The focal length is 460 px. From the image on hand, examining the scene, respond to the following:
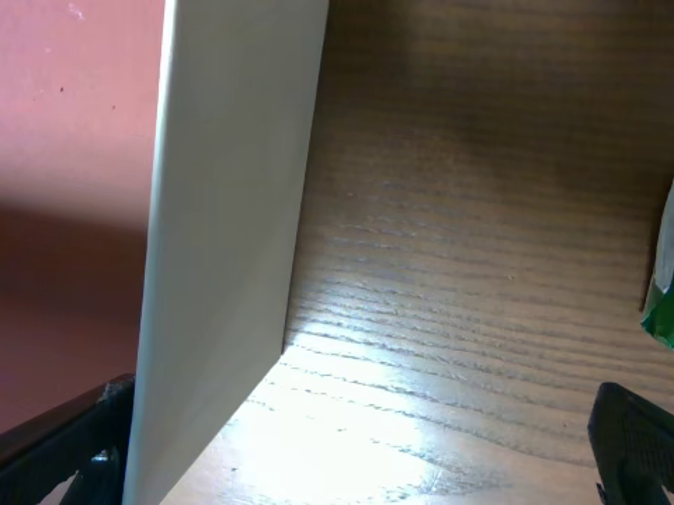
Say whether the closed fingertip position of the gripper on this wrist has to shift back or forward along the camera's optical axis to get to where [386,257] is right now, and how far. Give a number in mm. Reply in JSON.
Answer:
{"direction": "forward", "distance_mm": 69}

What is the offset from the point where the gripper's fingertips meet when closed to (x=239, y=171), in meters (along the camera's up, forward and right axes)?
(0.053, 0.013, -0.028)

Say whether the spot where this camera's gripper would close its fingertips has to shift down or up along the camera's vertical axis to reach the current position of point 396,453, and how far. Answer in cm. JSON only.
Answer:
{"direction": "down", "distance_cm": 4.3}

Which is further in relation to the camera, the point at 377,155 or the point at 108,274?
the point at 108,274

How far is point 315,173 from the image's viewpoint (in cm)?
16.4

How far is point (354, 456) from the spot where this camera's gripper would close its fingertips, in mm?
94

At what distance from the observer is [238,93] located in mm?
100

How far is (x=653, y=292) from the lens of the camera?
0.137 metres

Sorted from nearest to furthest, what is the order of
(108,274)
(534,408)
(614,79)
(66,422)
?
(66,422) < (614,79) < (534,408) < (108,274)

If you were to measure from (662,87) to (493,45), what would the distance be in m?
0.055

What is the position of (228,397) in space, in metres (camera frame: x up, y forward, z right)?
(-0.040, 0.128, -0.030)

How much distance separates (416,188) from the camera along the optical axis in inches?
6.21

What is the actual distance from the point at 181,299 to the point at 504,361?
4.64 inches

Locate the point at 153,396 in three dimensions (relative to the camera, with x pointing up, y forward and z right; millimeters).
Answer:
(-27, 87, -34)

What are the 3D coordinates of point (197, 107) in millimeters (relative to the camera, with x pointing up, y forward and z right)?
(26, 84, -25)

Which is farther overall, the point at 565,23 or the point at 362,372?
the point at 362,372

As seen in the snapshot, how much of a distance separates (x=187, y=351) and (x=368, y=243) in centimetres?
8.3

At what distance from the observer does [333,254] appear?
16.7 centimetres

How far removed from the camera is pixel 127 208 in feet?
0.586

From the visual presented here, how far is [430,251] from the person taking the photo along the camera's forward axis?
0.160 metres

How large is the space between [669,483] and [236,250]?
9.7 cm

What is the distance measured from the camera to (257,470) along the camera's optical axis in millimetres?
186

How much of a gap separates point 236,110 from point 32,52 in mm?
127

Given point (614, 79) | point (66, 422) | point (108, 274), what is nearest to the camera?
point (66, 422)

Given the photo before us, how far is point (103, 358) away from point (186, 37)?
0.154 metres

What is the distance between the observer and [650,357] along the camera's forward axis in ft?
0.493
